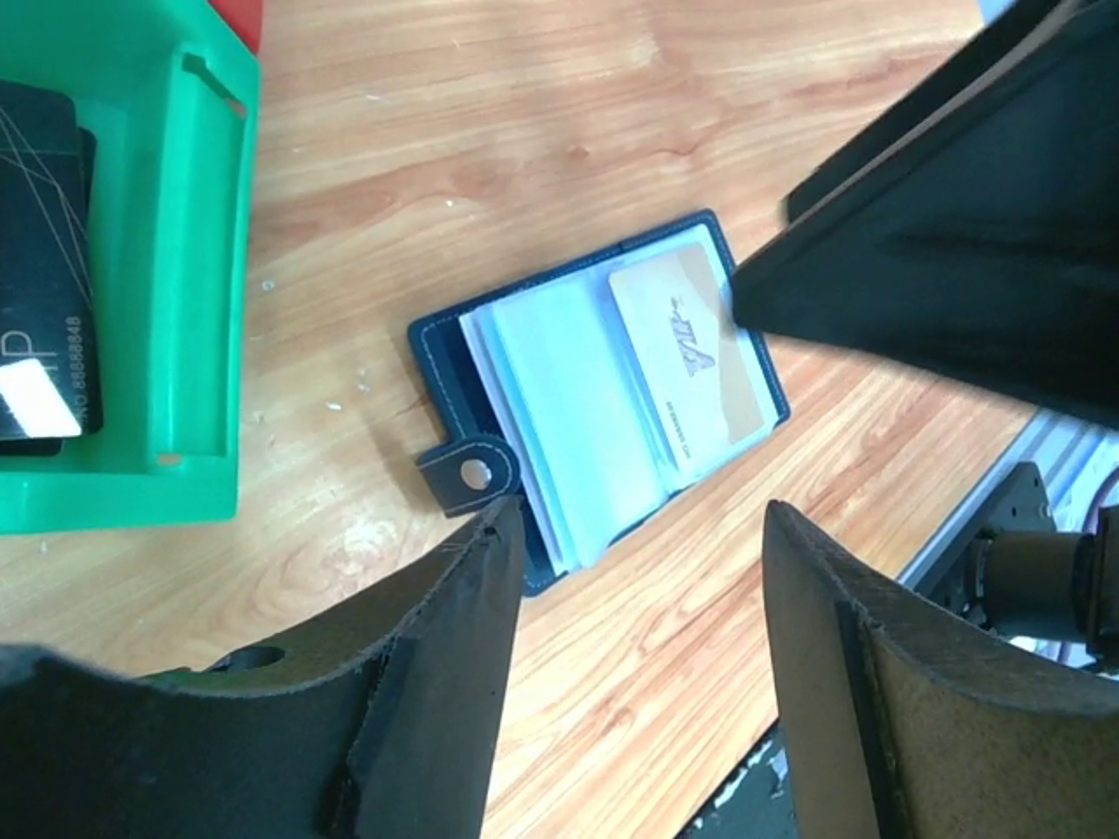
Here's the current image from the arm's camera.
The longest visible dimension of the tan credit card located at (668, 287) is 9 centimeters.
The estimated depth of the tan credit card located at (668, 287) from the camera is 31 centimeters.
